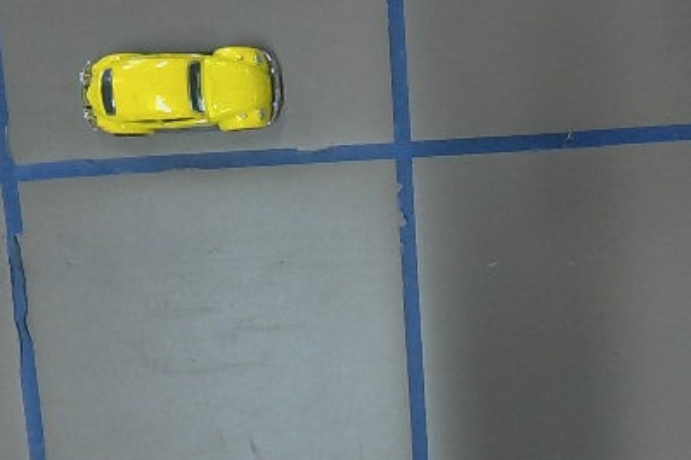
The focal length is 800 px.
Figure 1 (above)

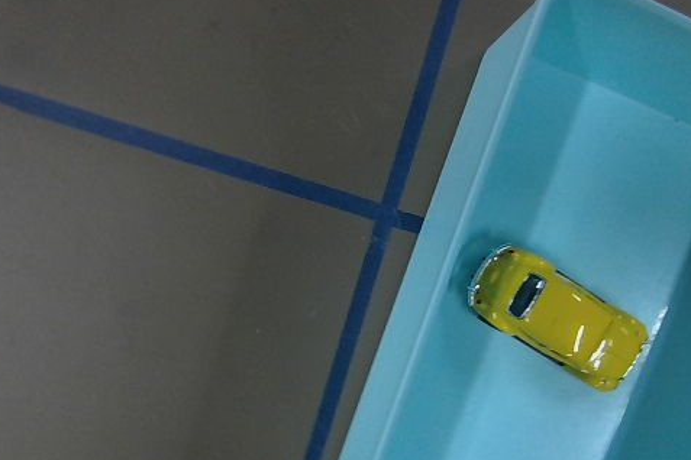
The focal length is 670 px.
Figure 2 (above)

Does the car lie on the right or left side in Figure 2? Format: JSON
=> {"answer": "right"}
